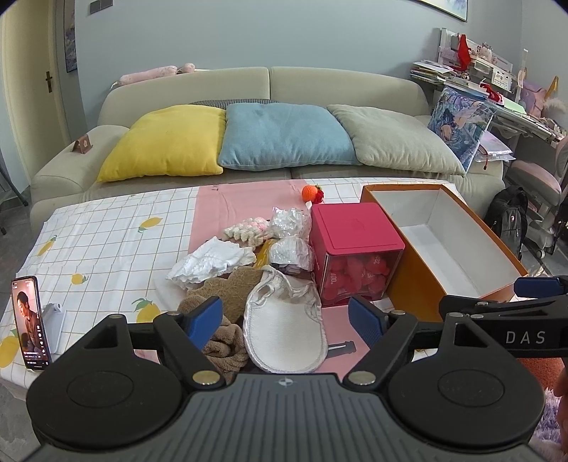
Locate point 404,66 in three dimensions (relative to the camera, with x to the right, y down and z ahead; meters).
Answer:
(0.778, -1.118, 1.343)

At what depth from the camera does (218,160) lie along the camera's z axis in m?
0.71

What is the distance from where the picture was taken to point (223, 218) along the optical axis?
0.58m

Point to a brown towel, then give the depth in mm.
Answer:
[224,344], 300 mm

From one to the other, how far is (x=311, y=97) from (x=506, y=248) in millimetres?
1202

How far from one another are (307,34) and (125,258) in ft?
4.83

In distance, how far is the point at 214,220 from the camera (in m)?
0.58

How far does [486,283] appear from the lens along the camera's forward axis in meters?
0.40

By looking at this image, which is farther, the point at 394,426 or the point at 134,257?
the point at 134,257

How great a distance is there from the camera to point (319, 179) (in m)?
0.73

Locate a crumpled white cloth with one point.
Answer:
(213,261)

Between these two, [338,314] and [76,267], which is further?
[76,267]

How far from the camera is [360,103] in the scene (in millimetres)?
1290

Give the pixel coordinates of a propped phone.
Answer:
(29,320)

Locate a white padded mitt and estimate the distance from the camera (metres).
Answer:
(284, 331), 0.348 metres

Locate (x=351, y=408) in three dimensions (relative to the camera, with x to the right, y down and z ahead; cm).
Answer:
(1.5, 3.8, 4.9)

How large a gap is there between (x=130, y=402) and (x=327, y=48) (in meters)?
1.69

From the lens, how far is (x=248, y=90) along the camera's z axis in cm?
119.9

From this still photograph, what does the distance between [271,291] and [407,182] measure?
596mm

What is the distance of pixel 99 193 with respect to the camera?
0.70 metres

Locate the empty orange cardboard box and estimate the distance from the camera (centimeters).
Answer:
(411, 277), 35.0 centimeters

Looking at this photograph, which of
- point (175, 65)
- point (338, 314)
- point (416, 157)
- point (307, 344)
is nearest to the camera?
point (307, 344)
